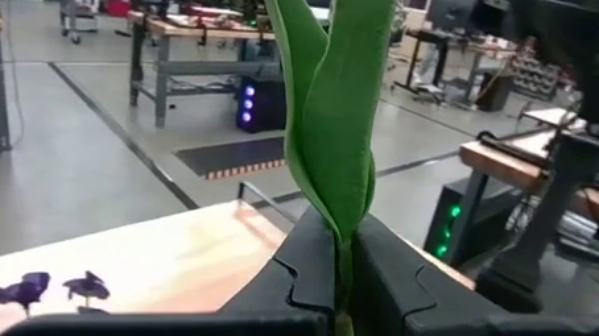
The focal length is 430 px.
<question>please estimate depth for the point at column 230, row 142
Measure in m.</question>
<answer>That's 3.421 m.</answer>
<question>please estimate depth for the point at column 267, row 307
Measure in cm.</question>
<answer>That's 6.1 cm.</answer>
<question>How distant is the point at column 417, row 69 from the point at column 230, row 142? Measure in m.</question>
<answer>Somewhere around 3.603 m.</answer>
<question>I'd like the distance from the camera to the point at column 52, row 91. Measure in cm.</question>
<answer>I'd say 380.4 cm.</answer>
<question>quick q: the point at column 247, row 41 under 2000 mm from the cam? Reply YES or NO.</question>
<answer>NO</answer>
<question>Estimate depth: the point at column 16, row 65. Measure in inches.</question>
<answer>The point at column 16, row 65 sits about 170.1 in away.</answer>
